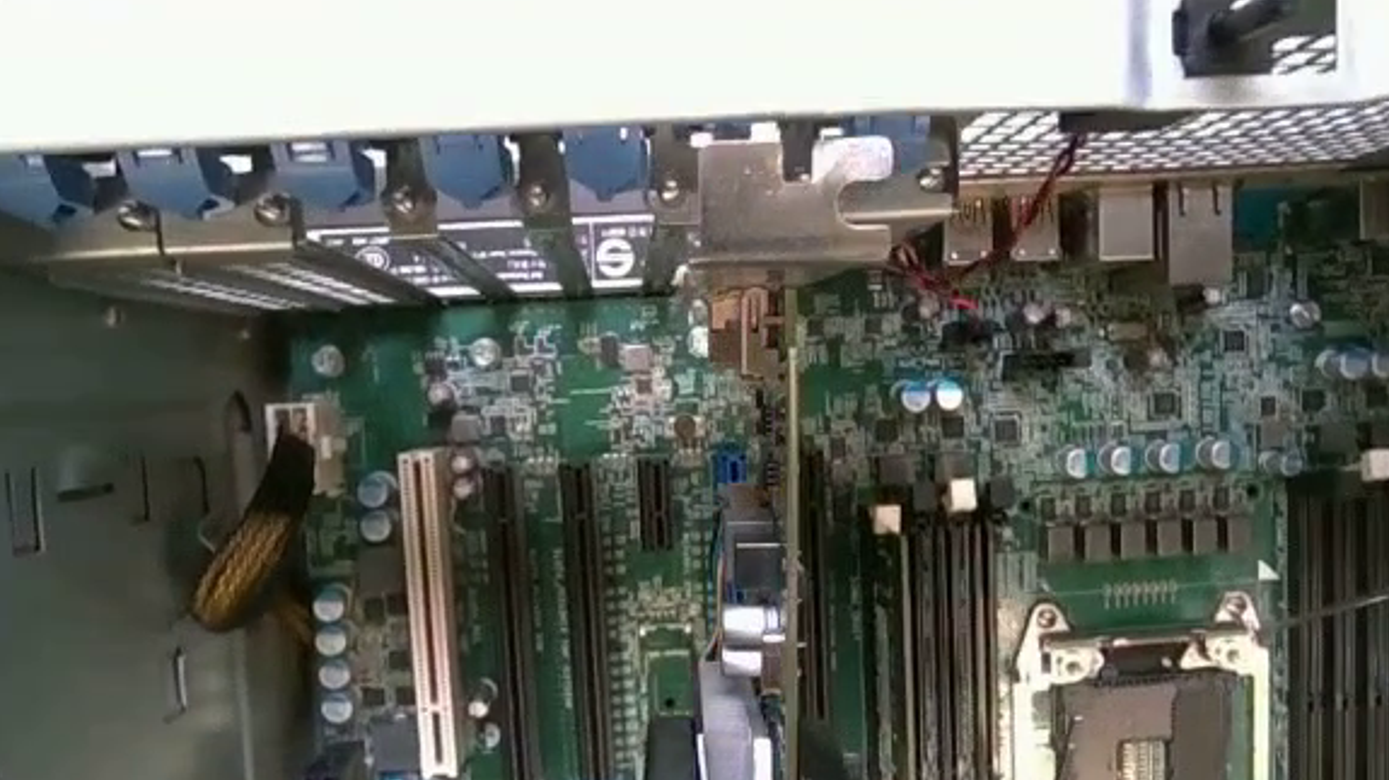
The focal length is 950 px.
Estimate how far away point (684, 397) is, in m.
0.258
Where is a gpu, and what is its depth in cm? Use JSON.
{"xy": [747, 592], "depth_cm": 14.4}
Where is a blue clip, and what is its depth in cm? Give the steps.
Position in the image: (467, 177)
Opposite edges: (428, 170), (510, 170)
Span in the image = 510 − 428 = 82 px
True span ≈ 1.1 cm
Depth = focal length × true span / span in the image = 950 × 1.1 / 82 = 12.7 cm
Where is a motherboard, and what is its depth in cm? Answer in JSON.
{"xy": [597, 421], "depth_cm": 25.7}
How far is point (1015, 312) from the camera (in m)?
0.258
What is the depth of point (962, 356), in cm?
26.0
